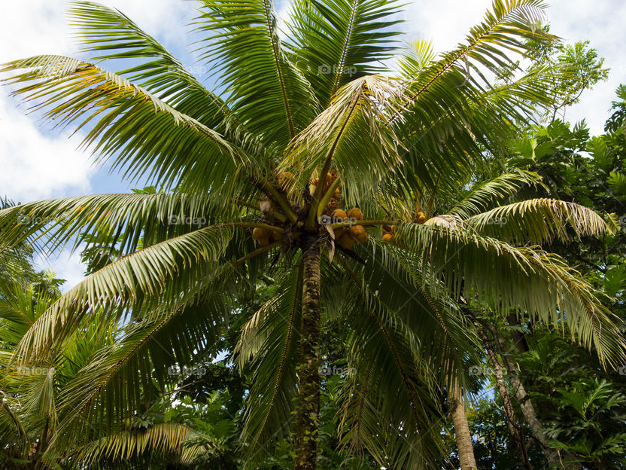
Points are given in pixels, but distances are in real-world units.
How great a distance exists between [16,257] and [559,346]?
7467 mm

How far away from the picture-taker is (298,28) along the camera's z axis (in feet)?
20.6

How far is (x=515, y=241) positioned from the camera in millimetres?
6245

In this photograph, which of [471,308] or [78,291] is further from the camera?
[471,308]

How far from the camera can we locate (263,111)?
6036 millimetres

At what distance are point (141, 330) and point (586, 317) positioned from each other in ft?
13.6

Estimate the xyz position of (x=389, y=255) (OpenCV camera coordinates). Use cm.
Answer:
(83, 23, 636)

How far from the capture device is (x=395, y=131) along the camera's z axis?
535cm

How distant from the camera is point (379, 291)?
253 inches

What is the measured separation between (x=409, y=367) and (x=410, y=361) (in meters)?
0.07

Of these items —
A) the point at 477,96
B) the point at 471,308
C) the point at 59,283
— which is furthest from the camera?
the point at 59,283

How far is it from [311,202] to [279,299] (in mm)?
1585

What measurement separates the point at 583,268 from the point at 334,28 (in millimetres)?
6610

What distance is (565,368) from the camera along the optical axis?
7927 mm

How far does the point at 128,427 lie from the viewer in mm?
7338

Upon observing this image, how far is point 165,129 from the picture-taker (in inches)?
204

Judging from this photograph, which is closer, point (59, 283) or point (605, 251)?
point (605, 251)

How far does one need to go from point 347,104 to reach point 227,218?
217cm

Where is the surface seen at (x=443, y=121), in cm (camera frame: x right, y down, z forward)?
(116, -101, 519)

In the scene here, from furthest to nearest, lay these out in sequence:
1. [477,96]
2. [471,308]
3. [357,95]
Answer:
[471,308]
[477,96]
[357,95]

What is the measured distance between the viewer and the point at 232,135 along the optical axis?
5849 millimetres

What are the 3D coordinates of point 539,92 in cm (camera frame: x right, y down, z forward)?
(215, -135, 551)

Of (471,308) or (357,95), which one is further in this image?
(471,308)
